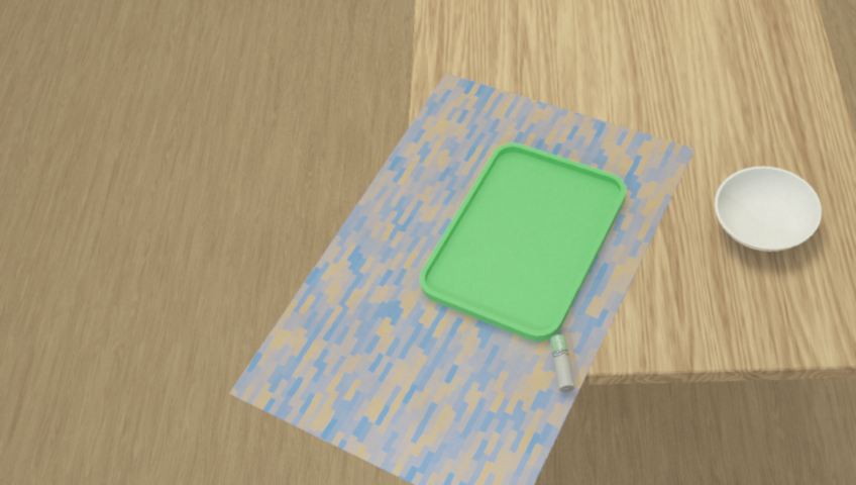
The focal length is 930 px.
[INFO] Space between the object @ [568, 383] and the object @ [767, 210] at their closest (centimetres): 23.5 centimeters
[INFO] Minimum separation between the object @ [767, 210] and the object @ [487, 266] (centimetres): 11.0 centimeters
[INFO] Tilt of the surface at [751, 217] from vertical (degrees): 90°
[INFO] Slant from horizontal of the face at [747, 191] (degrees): 41°
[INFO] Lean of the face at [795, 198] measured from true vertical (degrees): 42°
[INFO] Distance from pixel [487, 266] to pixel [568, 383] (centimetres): 19.4 centimeters
